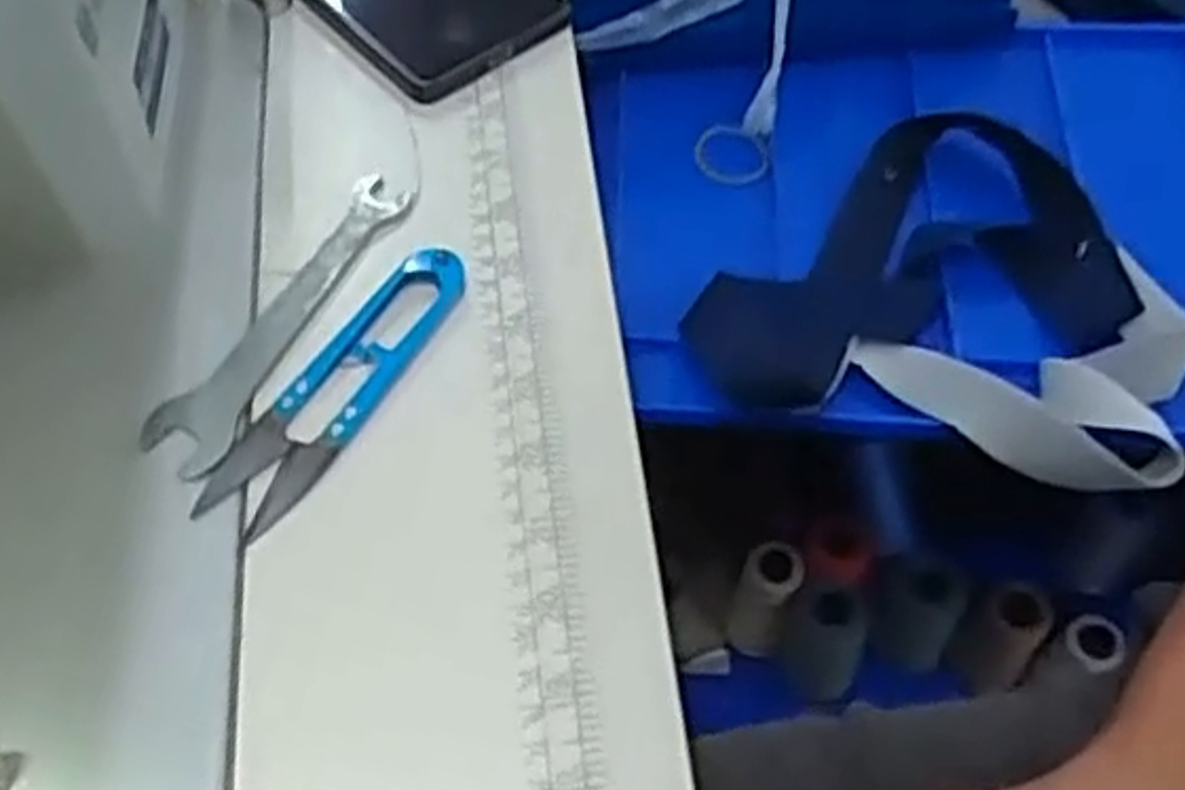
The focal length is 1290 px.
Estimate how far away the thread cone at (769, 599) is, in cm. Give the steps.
Edge pixels: (785, 542), (740, 654)
Actual size across the line of sight: about 10.1 cm
Apparent size = sqrt((785 - 740)^2 + (654 - 542)^2) = 121 px
Depth = focal length * actual size / apparent size = 1290 * 10.1 / 121 = 107.7 cm
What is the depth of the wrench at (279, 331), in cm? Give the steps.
Edge pixels: (388, 181), (148, 451)
Actual size across the line of sight: about 12.0 cm
Apparent size = sqrt((388 - 148)^2 + (451 - 181)^2) = 361 px
Depth = focal length * actual size / apparent size = 1290 * 12.0 / 361 = 42.9 cm
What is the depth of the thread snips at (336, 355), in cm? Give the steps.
Edge pixels: (432, 246), (203, 514)
Actual size across the line of sight: about 11.2 cm
Apparent size = sqrt((432 - 203)^2 + (514 - 246)^2) = 353 px
Depth = focal length * actual size / apparent size = 1290 * 11.2 / 353 = 40.9 cm
